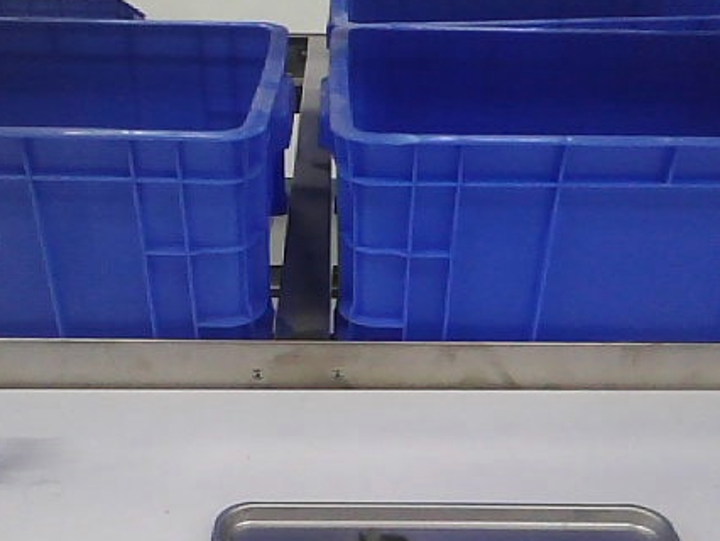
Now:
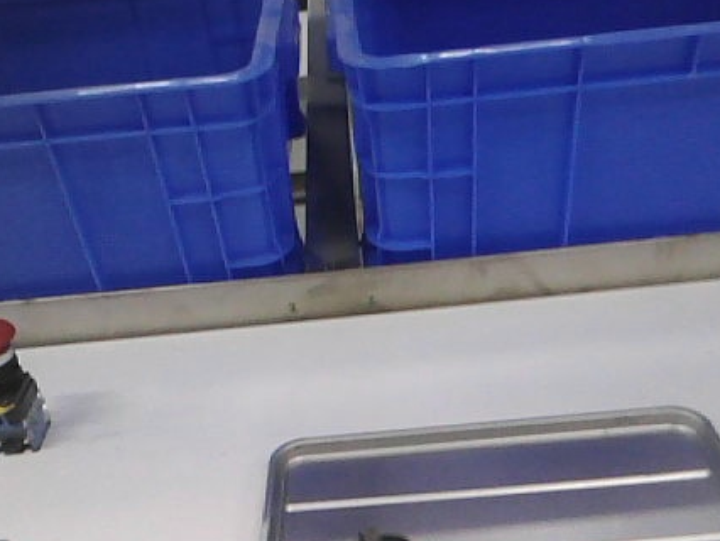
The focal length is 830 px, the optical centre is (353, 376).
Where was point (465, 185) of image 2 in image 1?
[442, 268]
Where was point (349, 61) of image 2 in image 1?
[340, 134]
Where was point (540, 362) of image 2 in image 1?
[502, 450]
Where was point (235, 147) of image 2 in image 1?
[218, 206]
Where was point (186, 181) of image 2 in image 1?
[164, 234]
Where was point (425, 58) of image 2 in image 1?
[413, 139]
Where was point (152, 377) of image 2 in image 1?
[103, 428]
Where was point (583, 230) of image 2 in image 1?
[553, 327]
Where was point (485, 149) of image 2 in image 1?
[465, 236]
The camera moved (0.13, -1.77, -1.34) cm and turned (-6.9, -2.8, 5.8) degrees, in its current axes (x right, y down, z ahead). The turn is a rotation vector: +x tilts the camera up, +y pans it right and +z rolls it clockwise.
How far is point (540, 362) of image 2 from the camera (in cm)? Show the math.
In image 1: (502, 450)
Lens distortion: small
Corrected for the turn = (502, 450) rotated by (6.9, 2.8, -5.8) degrees = (546, 333)
Parallax in y = 333 − 362 = -29 px
Pixels from centre = 333 − 376 = -43 px
Depth = (focal length × move down − pixels from centre × move ahead) / parallax = (830 × (-1.77) − (-43) × (-1.34)) / (-29) = (-1469.1 − 57.62) / (-29) = -1526.72 / (-29) = 52.6 cm
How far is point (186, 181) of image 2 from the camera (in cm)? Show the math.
In image 1: (164, 234)
Lens distortion: small
Corrected for the turn = (164, 234) rotated by (6.9, 2.8, -5.8) degrees = (183, 149)
Parallax in y = 149 − 181 = -32 px
Pixels from centre = 149 − 376 = -227 px
Depth = (focal length × move down − pixels from centre × move ahead) / parallax = (830 × (-1.77) − (-227) × (-1.34)) / (-32) = (-1469.1 − 304.18) / (-32) = -1773.28 / (-32) = 55.4 cm
